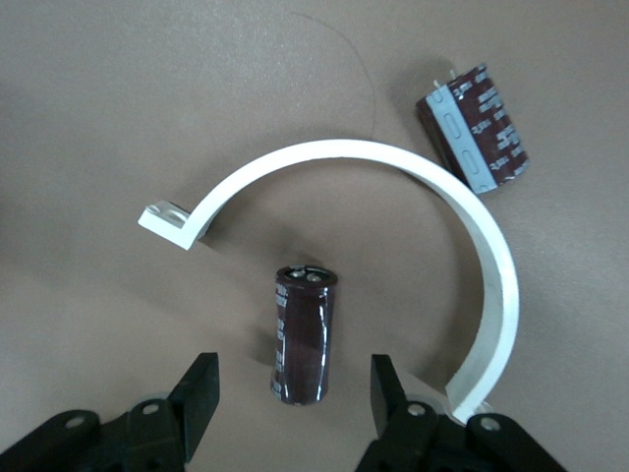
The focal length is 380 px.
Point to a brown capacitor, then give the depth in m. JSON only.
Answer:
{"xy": [303, 332], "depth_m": 0.167}

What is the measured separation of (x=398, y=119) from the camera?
0.17 metres

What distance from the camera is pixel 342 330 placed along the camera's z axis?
7.89 inches

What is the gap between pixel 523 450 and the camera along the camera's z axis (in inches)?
3.67

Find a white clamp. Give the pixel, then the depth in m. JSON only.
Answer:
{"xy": [452, 186], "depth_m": 0.160}

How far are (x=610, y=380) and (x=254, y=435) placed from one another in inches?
7.77

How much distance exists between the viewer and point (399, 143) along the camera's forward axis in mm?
178

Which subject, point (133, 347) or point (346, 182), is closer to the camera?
point (346, 182)

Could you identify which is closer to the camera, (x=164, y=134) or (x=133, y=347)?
(x=164, y=134)

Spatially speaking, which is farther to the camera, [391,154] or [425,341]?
[425,341]

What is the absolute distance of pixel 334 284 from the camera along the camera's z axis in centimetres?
17.5

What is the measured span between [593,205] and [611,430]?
12.9 cm

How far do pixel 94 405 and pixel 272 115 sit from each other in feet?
0.63

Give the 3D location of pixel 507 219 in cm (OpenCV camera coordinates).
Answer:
(9.2, -1.0, 18.4)

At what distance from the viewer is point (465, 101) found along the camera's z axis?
148mm

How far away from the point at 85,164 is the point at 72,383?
0.409 feet

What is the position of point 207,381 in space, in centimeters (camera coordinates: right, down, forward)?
(-4.1, 5.3, 14.3)

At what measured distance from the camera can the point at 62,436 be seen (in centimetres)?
10.0

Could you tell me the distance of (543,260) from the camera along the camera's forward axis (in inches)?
7.39
